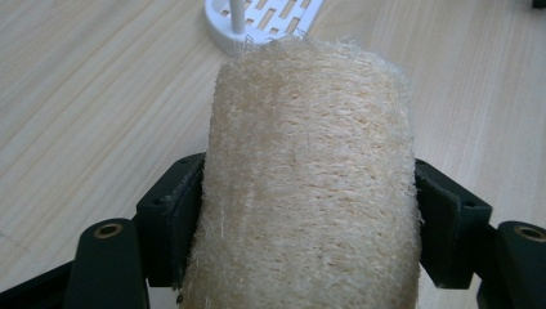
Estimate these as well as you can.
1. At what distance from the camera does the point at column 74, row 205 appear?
Estimated at 0.138 m.
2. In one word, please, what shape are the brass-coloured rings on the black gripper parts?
Round
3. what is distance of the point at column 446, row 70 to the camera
That's 0.182 m.
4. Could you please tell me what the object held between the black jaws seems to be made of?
It seems to be made of coarse, natural plant fibres, like a loofah.
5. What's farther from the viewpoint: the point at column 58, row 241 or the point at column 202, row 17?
My answer is the point at column 202, row 17.
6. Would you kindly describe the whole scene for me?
A black two-jawed gripper is holding a pale beige, fibrous loofah sponge over a light surface with a wood-grain pattern. Behind it, at the top of the view, is part of a white object with a slotted base and an upright post.
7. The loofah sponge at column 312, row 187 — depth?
About 0.055 m from the camera.
